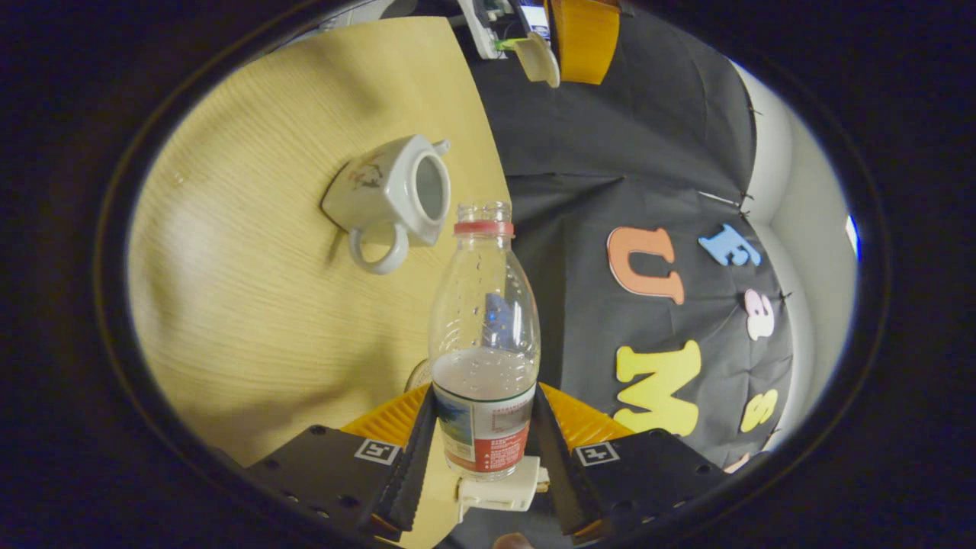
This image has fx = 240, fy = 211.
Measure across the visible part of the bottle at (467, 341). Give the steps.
Real span ≈ 5.3 cm
Opposite edges: (429, 341), (539, 341)
Span in the image = 539 - 429 = 110 px
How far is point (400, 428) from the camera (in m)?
0.08
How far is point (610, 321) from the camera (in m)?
0.61
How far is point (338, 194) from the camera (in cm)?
14.4
